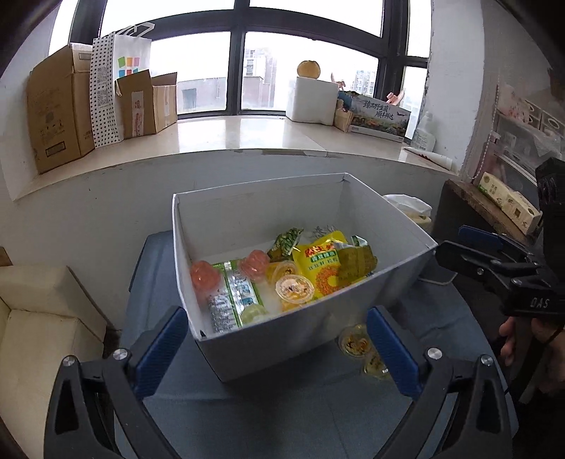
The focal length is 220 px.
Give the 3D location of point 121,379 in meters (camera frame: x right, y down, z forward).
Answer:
(-0.054, 0.047, 0.049)

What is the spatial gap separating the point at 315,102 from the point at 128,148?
2.068 ft

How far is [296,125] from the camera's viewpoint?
2.155 feet

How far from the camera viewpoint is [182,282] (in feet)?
0.54

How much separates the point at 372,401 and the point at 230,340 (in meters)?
0.19

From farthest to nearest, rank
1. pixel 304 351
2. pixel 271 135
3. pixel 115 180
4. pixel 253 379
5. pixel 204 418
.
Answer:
pixel 271 135, pixel 115 180, pixel 304 351, pixel 253 379, pixel 204 418

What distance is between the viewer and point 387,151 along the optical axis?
541 mm

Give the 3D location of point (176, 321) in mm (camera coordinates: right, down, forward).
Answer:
(-51, 38, 95)

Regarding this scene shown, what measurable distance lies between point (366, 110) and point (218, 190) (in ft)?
2.23

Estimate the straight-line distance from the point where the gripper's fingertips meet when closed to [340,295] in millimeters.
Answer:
57

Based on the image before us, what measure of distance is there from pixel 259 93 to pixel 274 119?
18.9cm

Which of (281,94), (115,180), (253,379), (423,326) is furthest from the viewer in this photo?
(281,94)

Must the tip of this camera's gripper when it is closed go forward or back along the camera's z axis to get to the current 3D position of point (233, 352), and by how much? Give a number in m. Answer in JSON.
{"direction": "forward", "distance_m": 0.021}

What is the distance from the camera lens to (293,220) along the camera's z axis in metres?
0.36

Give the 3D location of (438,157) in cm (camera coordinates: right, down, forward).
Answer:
(56.3, -30.8, 56.6)

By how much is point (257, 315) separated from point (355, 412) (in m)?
0.17

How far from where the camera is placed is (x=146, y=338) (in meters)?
0.07

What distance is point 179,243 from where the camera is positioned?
0.715 feet

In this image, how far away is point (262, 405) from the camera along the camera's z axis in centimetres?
18.2

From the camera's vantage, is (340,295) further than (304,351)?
No

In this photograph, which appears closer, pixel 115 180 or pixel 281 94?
pixel 115 180

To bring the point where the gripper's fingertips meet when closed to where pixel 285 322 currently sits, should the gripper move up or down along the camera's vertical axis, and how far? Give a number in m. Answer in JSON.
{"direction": "down", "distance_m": 0.022}

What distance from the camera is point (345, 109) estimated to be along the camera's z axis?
24.55 inches

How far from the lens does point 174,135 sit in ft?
1.61

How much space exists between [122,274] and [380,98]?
1.29 m

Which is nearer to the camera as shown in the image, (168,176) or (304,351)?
(304,351)

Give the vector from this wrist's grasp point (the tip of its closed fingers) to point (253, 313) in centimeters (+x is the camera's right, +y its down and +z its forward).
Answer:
(-3.0, 4.7, 11.8)
